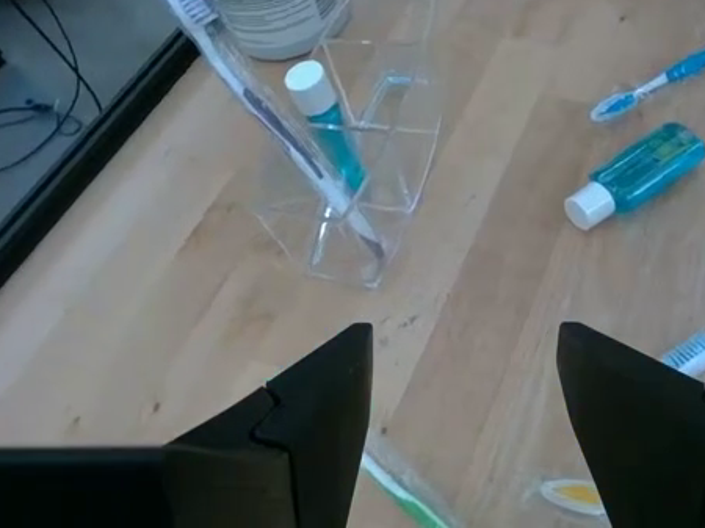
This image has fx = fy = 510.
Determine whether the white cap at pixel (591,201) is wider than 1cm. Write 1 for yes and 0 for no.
1
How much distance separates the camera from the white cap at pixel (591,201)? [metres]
0.29
